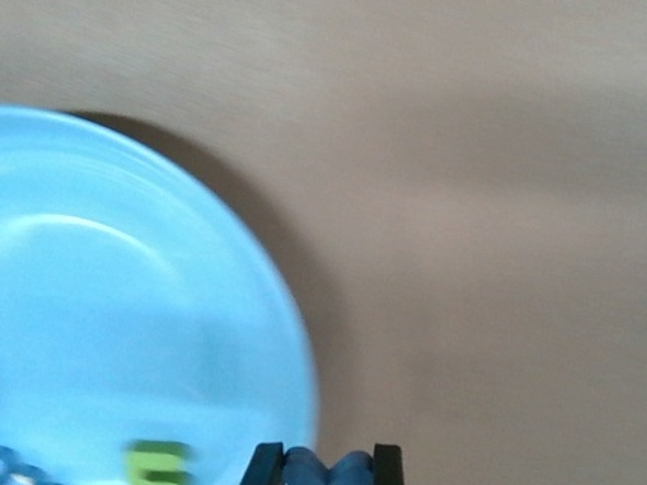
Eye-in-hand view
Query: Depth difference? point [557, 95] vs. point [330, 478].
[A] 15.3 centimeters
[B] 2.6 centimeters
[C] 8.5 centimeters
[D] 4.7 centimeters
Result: [D] 4.7 centimeters
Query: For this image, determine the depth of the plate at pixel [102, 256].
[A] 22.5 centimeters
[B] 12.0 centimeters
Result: [A] 22.5 centimeters
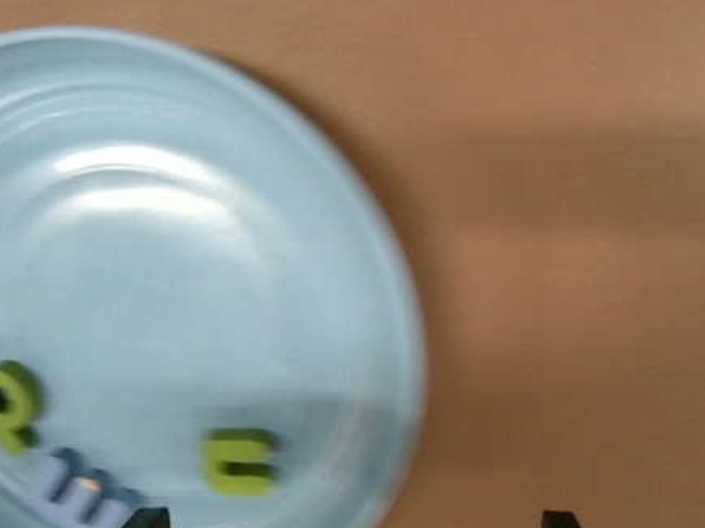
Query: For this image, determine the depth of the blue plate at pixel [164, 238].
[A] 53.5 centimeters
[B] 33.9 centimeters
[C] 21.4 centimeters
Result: [C] 21.4 centimeters
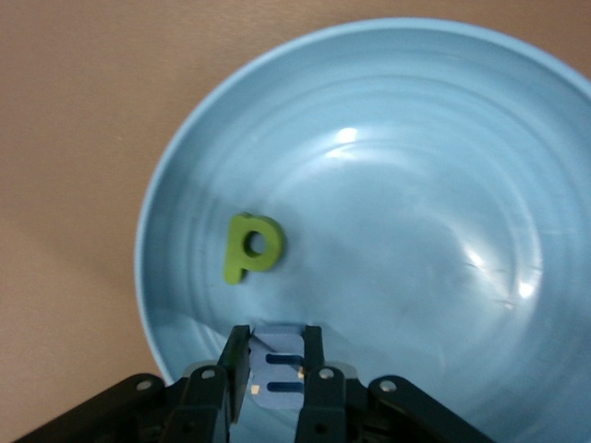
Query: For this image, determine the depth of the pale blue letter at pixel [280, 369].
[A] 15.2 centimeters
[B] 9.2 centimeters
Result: [A] 15.2 centimeters
